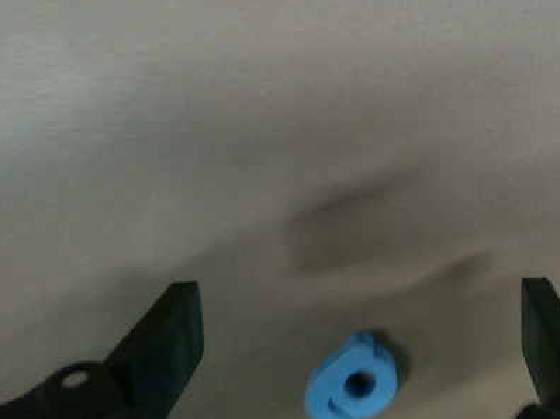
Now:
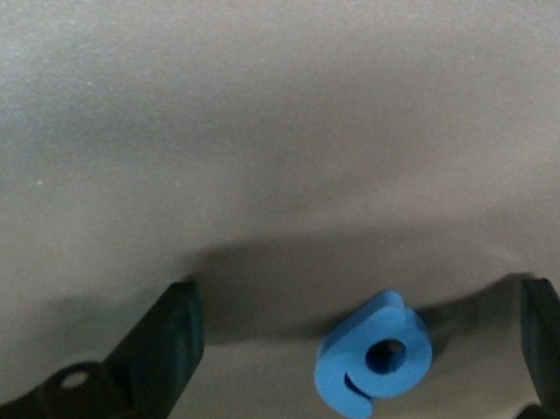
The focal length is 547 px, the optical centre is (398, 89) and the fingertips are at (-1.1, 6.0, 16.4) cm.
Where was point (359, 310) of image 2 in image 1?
[337, 347]
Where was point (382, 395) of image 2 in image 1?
[360, 415]
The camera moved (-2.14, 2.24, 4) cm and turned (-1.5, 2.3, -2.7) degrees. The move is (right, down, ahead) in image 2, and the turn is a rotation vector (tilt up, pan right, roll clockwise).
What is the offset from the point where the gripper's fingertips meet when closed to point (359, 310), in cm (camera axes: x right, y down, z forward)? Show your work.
Match in image 1: (337, 347)
Lens distortion: small
Without the rotation = (337, 347) rotated by (1.5, -2.3, 2.7) degrees = (304, 327)
Parallax in x = 304 − 359 = -55 px
Pixels from centre = 304 − 398 = -94 px
Depth = (focal length × move right − pixels from centre × move ahead) / parallax = (547 × (-2.14) − (-94) × 4) / (-55) = (-1170.58 − (-376)) / (-55) = -794.58 / (-55) = 14.4 cm
Right of the camera = (x − centre x) × depth / focal length = (359 − 398) × 14.4 / 547 = -1.0 cm
Down from the camera = (y − centre y) × depth / focal length = (310 − 89) × 14.4 / 547 = 5.8 cm
Offset = (right, down, depth) − fingertips = (-1.0, 5.8, 14.4) − (-1.1, 6.0, 16.4) = (0.1, -0.2, -2.0) cm
Between the fingers? yes
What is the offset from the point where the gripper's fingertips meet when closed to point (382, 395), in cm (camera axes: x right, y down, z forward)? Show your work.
Match in image 1: (360, 415)
Lens distortion: small
Without the rotation = (360, 415) rotated by (1.5, -2.3, 2.7) degrees = (324, 395)
Parallax in x = 324 − 382 = -58 px
Pixels from centre = 324 − 398 = -74 px
Depth = (focal length × move right − pixels from centre × move ahead) / parallax = (547 × (-2.14) − (-74) × 4) / (-58) = (-1170.58 − (-296)) / (-58) = -874.58 / (-58) = 15.1 cm
Right of the camera ≈ -0.5 cm
Down from the camera ≈ 8.6 cm
Offset = (right, down, depth) − fingertips = (-0.5, 8.6, 15.1) − (-1.1, 6.0, 16.4) = (0.6, 2.6, -1.3) cm
Between the fingers? no
